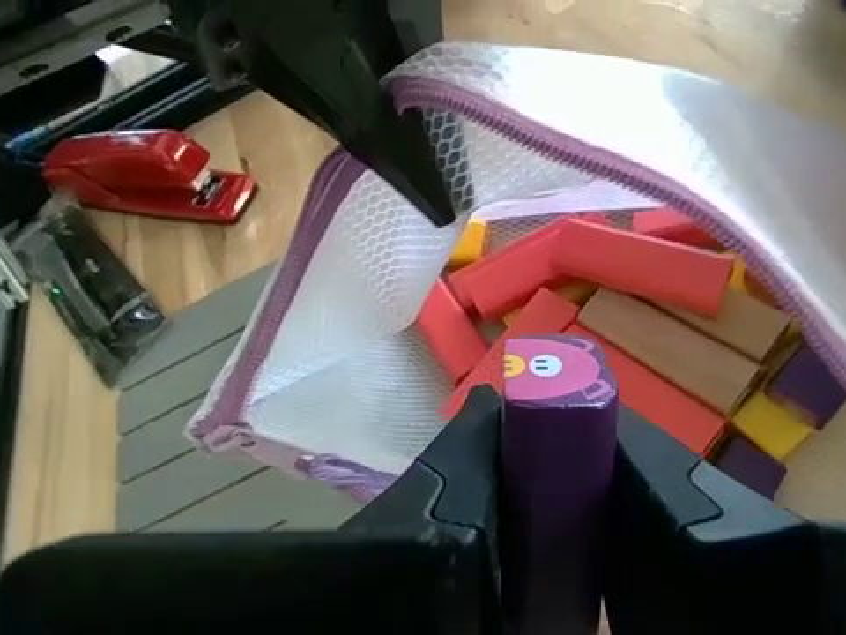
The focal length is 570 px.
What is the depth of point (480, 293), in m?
0.277
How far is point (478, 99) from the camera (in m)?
0.127
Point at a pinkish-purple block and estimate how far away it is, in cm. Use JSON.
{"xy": [744, 461], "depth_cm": 21.4}
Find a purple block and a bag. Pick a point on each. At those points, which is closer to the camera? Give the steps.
Purple block: pixel (802, 387), depth ≈ 21.9 cm
Bag: pixel (607, 133), depth ≈ 12.6 cm
Compare the depths: 12.6 < 21.9
Closer: bag
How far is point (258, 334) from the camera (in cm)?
16.3
